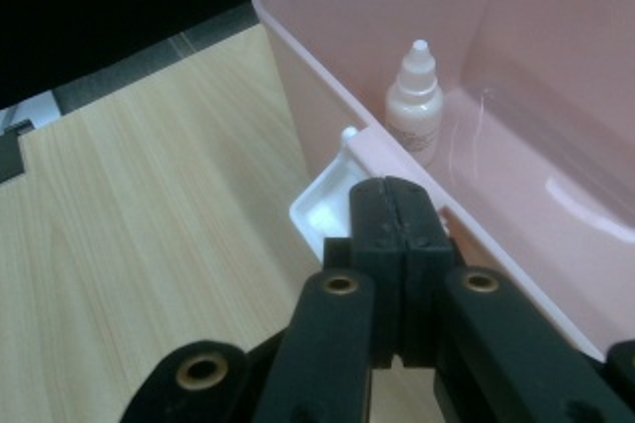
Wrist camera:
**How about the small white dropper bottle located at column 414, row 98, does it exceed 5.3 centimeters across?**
No

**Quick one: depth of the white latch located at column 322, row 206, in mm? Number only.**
136

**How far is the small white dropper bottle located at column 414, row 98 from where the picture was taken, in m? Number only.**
0.217

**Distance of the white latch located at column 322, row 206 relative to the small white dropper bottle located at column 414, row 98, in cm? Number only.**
10.4

